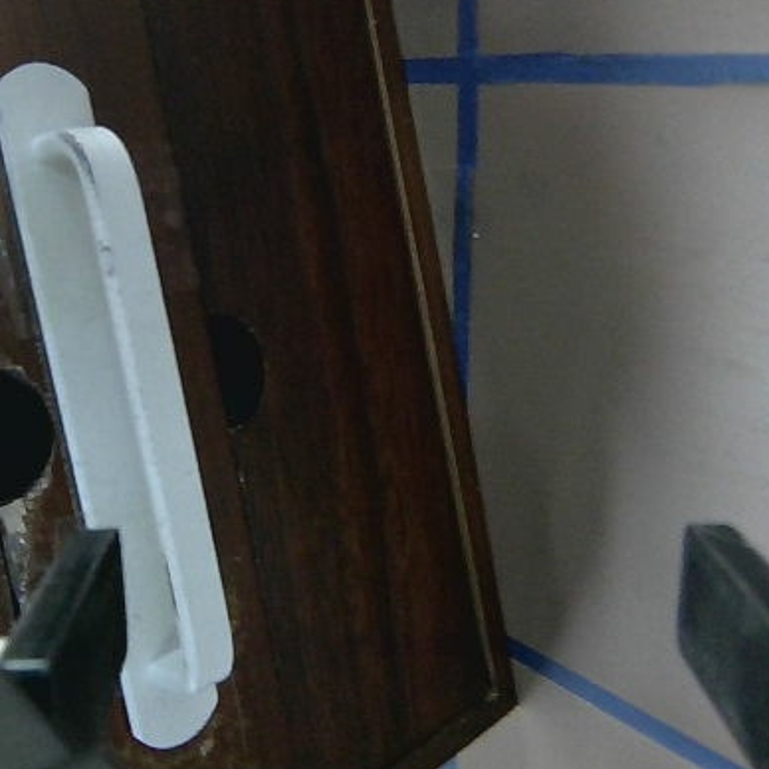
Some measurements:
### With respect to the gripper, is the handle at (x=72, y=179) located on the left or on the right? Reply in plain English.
To reach the handle at (x=72, y=179), the hand has to go left.

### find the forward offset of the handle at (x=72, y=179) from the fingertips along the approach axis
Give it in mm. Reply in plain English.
Counting only the direction the gripper points, the handle at (x=72, y=179) is ahead of the jaw tips by 109 mm.

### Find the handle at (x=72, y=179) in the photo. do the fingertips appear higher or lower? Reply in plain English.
The fingertips are lower in the photo.

